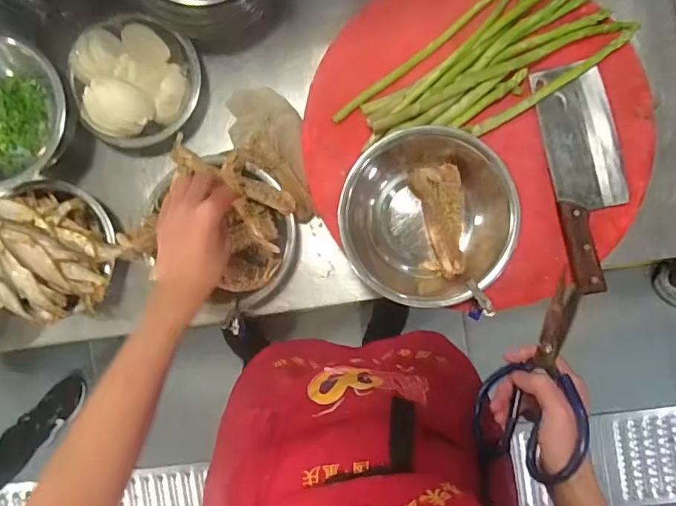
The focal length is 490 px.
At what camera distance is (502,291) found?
25.38 inches

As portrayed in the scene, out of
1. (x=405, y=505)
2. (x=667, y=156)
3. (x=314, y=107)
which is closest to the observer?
(x=405, y=505)

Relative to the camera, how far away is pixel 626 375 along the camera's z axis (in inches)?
62.29

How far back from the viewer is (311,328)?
62.04 inches

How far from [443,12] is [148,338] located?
0.540 metres

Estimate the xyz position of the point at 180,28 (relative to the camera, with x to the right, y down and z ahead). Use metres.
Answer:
(-0.226, -0.321, 0.702)

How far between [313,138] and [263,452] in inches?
15.44

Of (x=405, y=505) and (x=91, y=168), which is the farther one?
(x=91, y=168)

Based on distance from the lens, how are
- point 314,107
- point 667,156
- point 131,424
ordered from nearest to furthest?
point 131,424 < point 314,107 < point 667,156

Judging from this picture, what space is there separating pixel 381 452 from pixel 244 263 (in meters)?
0.311

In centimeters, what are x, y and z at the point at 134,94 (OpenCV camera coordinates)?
(-28.4, -22.2, 68.7)

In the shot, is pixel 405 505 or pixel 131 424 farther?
pixel 131 424

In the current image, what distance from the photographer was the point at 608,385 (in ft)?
5.275

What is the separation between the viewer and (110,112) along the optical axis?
672 mm

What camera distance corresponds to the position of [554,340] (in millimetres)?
477

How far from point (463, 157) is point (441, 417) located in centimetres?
33.0

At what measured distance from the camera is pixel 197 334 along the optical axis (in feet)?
5.049

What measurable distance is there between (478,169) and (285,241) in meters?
0.279

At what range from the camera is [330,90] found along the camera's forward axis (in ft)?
2.129

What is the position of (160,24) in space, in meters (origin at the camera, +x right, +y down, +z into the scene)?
(-0.244, -0.315, 0.677)

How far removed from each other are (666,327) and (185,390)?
1.499 m

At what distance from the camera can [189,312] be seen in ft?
1.569

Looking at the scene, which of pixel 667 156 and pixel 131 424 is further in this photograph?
pixel 667 156
